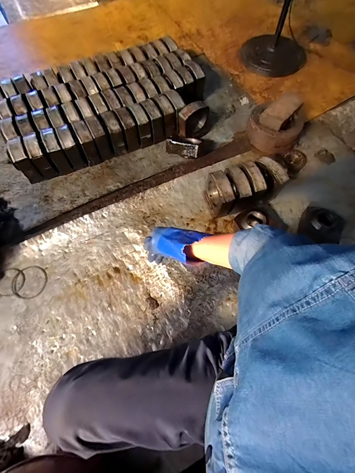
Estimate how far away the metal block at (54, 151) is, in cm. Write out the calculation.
Endpoints: (43, 129), (67, 174)
True size ≈ 24.8 cm
Size in the image = √((67 − 43)² + (174 − 129)²) = 51 px
Focal length ≈ 240 px
Depth = focal length × true size ÷ size in the image = 240 × 24.8 ÷ 51 = 116.7 cm
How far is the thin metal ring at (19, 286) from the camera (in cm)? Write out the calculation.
Endpoints: (11, 282), (47, 282)
True size ≈ 14.7 cm
Size in the image = 47 − 11 = 36 px
Depth = focal length × true size ÷ size in the image = 240 × 14.7 ÷ 36 = 98.0 cm
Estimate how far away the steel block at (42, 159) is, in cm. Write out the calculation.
Endpoints: (26, 135), (52, 178)
True size ≈ 24.4 cm
Size in the image = √((52 − 26)² + (178 − 135)²) = 50 px
Depth = focal length × true size ÷ size in the image = 240 × 24.4 ÷ 50 = 117.1 cm
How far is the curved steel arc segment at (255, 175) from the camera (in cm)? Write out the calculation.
Endpoints: (247, 161), (262, 191)
True size ≈ 13.7 cm
Size in the image = √((262 − 247)² + (191 − 161)²) = 34 px
Depth = focal length × true size ÷ size in the image = 240 × 13.7 ÷ 34 = 96.7 cm
